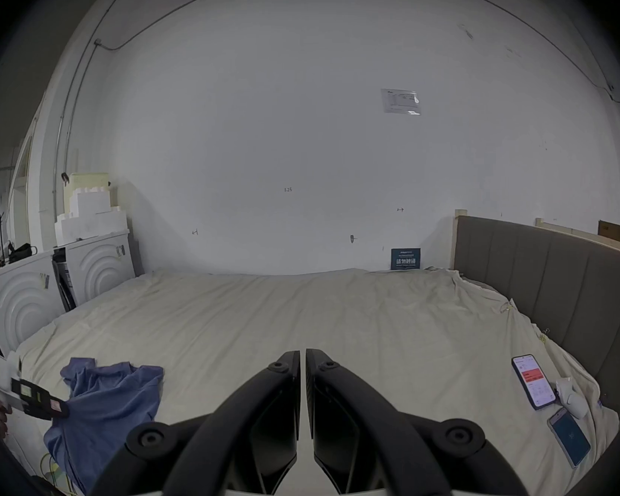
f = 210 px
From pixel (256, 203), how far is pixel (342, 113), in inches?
27.4 inches
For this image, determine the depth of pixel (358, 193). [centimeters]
108.9 centimeters
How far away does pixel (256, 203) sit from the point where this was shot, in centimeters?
115.9 centimeters
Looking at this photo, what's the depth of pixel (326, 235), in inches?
45.2 inches
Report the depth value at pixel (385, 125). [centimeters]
99.6 centimeters
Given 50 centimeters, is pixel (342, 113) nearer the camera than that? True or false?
false
